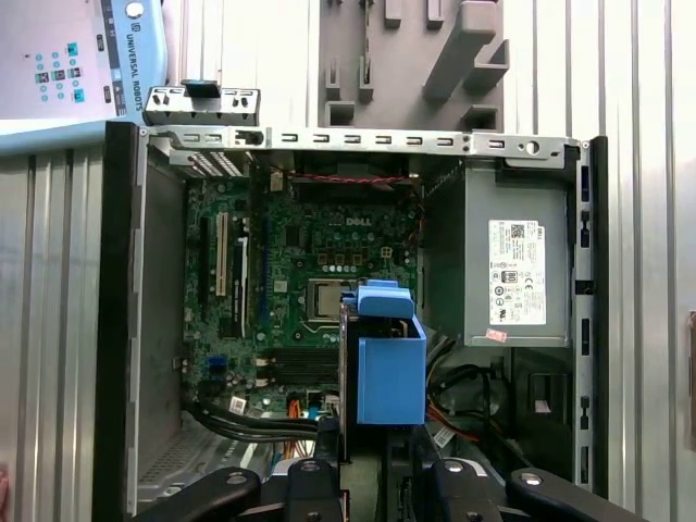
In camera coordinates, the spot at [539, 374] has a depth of 318 millimetres.
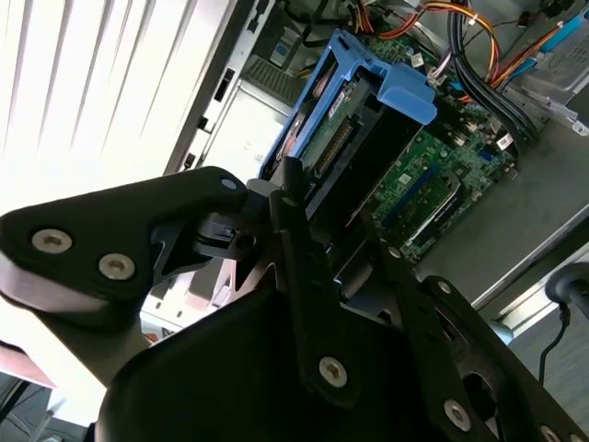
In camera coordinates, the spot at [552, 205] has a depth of 371 millimetres.
